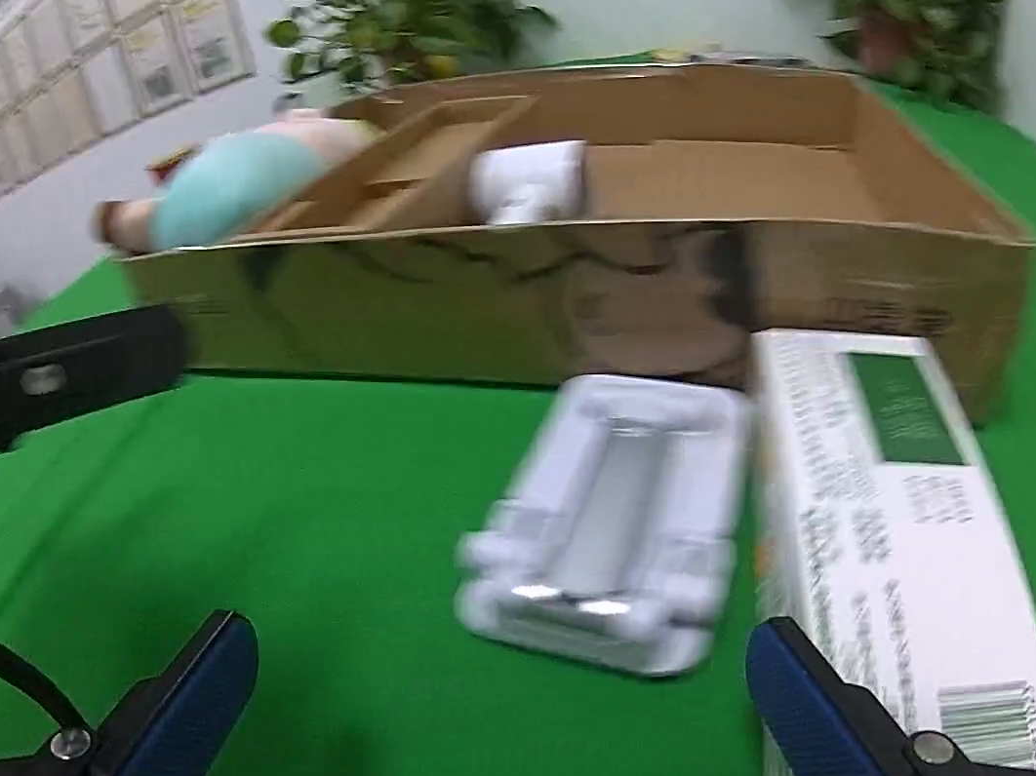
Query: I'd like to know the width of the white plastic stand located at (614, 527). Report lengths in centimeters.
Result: roughly 7.0 cm
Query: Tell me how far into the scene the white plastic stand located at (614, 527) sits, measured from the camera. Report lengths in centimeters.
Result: roughly 16.6 cm
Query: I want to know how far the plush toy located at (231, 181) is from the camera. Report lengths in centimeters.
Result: roughly 28.2 cm
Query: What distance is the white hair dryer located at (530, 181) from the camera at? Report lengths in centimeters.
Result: roughly 29.9 cm
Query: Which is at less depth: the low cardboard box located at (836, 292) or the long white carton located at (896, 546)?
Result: the long white carton
